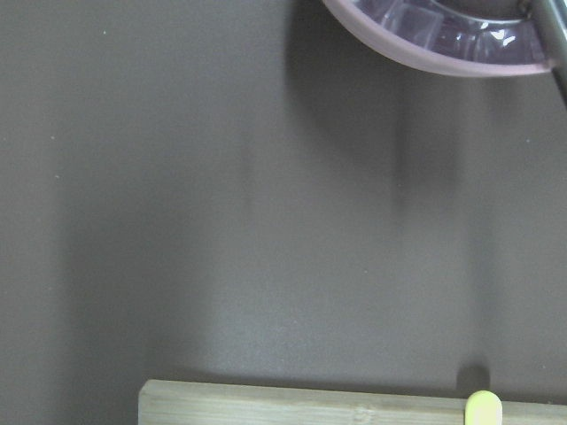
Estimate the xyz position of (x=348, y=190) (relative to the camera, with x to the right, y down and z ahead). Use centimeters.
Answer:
(4.2, -1.3, 26.6)

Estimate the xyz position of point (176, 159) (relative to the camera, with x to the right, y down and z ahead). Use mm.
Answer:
(-70, -34, 267)

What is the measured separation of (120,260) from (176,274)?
0.04 m

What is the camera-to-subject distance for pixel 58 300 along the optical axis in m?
0.28

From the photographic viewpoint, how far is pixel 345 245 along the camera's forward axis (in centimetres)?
26.9

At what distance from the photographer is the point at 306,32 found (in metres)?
0.26

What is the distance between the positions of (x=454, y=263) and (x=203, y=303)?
0.17 meters

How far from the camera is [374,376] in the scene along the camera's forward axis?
0.28 m

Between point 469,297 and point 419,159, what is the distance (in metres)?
0.10

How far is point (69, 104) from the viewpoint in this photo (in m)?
0.27

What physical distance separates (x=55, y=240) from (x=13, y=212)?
0.108ft

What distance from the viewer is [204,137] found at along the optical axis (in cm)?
26.5

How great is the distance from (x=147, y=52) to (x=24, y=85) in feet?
0.27

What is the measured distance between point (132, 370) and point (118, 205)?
0.11 m

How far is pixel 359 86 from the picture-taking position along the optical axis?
0.26 metres

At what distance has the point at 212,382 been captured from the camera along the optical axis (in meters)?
0.28

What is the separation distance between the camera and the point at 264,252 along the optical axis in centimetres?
27.0

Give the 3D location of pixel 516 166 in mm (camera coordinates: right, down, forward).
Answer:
(149, -29, 263)
